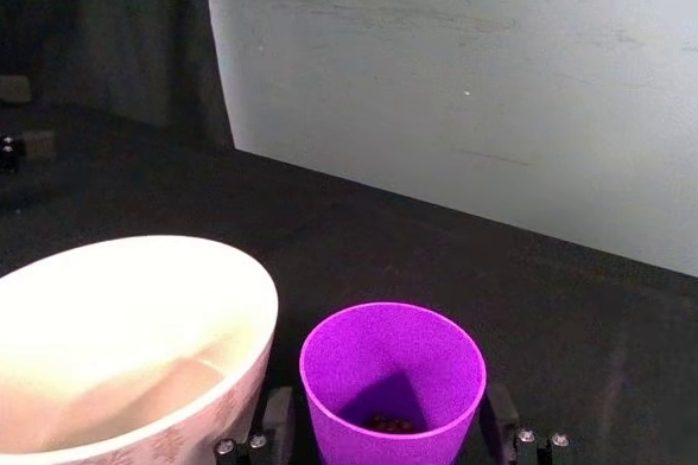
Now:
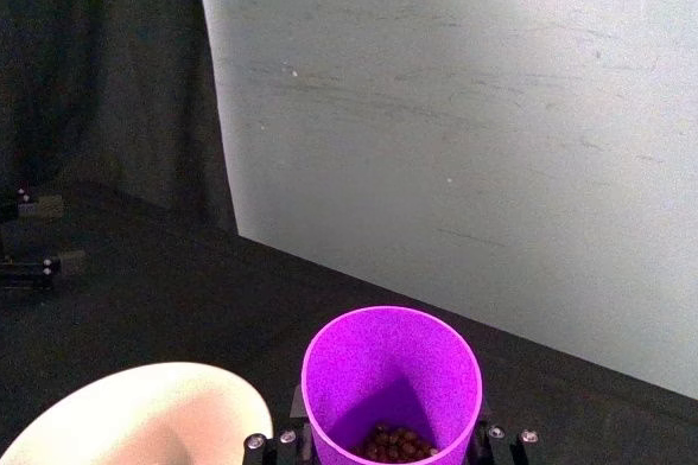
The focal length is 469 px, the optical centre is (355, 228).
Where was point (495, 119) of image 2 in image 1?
[519, 17]
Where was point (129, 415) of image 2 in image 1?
[105, 297]
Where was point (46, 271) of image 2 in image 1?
[7, 148]
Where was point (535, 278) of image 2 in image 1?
[560, 197]
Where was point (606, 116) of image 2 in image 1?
[648, 3]
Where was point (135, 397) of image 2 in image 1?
[111, 276]
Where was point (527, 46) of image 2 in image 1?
out of view
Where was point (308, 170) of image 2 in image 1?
[311, 92]
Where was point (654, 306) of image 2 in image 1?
[692, 222]
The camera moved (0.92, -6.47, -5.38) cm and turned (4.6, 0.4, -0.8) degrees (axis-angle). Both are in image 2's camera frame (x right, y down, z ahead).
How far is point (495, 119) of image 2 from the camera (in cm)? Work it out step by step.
In image 1: (519, 17)
Lens distortion: small
Without the rotation = (519, 17) rotated by (-4.6, -0.4, 0.8) degrees = (513, 63)
Shift in y = 63 − 119 = -56 px
Pixels from centre = 63 − 228 = -165 px
Depth = (focal length × move down − pixels from centre × move ahead) / shift = (469 × (-6.47) − (-165) × (-5.38)) / (-56) = (-3034.43 − 887.7) / (-56) = -3922.13 / (-56) = 70.0 cm
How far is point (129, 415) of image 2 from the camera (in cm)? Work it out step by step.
In image 1: (105, 297)
Lens distortion: small
Without the rotation = (105, 297) rotated by (-4.6, -0.4, 0.8) degrees = (96, 333)
Shift in y = 333 − 415 = -82 px
Pixels from centre = 333 − 228 = 105 px
Depth = (focal length × move down − pixels from centre × move ahead) / shift = (469 × (-6.47) − 105 × (-5.38)) / (-82) = (-3034.43 − (-564.9)) / (-82) = -2469.53 / (-82) = 30.1 cm
